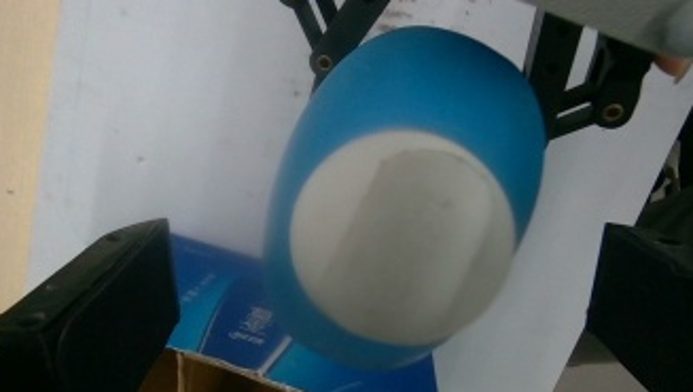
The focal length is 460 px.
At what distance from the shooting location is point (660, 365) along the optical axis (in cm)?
9.0

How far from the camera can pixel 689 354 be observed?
83mm

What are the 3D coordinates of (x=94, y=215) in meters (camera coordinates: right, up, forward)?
(-0.232, -0.018, 0.416)

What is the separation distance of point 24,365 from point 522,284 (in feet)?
1.27

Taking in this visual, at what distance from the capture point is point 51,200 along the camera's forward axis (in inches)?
16.38

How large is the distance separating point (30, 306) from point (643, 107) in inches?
16.14

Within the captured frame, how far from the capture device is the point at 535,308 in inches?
15.75

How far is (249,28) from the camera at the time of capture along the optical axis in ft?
1.22

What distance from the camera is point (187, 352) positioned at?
0.25m

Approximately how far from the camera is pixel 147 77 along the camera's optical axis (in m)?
0.39

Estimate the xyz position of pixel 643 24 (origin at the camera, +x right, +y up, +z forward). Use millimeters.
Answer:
(32, 19, 51)

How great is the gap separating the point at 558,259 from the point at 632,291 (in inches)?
12.47

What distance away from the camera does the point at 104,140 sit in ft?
1.31

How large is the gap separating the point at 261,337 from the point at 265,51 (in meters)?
0.22

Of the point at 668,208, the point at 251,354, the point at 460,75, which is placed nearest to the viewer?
the point at 460,75

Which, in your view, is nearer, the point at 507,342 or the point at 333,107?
the point at 333,107

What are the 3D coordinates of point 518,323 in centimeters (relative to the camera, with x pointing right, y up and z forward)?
(15.0, -11.2, 40.4)

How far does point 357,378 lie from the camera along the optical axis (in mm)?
272

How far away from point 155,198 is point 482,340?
318mm

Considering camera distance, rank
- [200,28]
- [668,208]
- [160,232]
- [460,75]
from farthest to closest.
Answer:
[668,208], [200,28], [160,232], [460,75]

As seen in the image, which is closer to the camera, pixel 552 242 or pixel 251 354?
pixel 251 354

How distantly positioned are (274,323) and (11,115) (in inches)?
13.03
